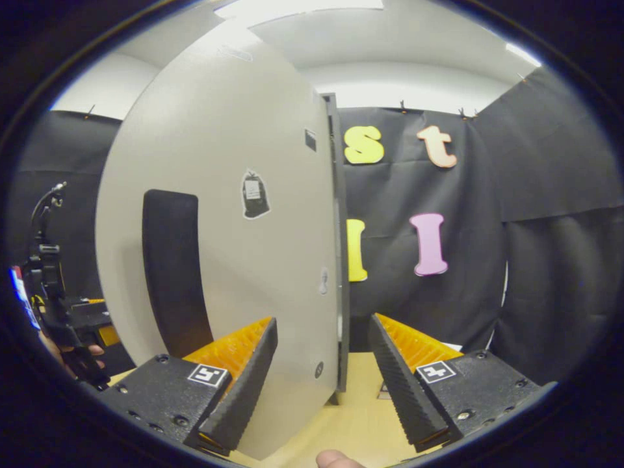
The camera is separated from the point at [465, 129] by 74 cm.
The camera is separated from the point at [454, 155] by 76 cm.
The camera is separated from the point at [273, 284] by 23 cm.
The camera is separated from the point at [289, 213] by 27 cm.
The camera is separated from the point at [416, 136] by 85 cm.
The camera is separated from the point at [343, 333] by 38 cm.
